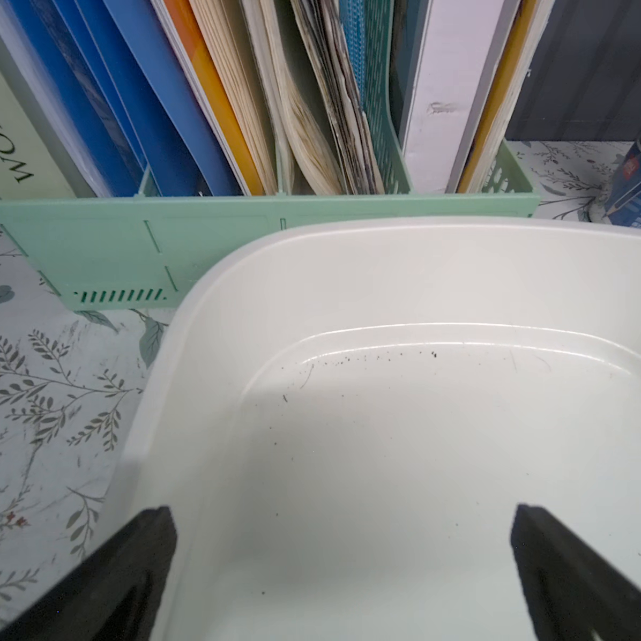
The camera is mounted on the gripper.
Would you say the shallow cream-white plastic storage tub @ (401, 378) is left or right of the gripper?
right
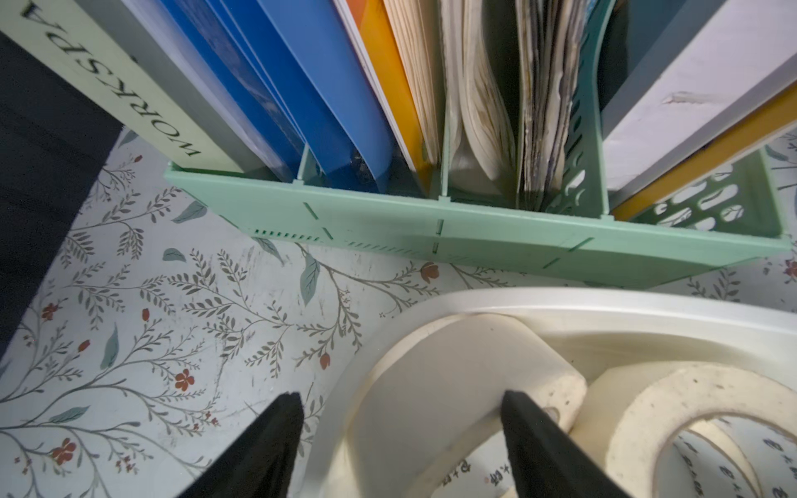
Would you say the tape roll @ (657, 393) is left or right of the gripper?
right
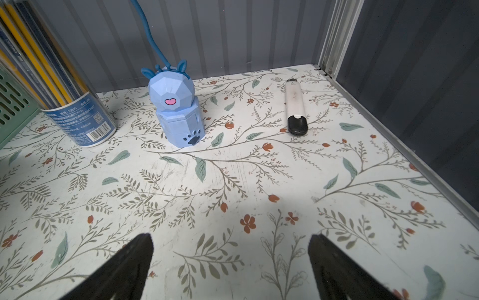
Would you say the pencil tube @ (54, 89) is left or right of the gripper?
left
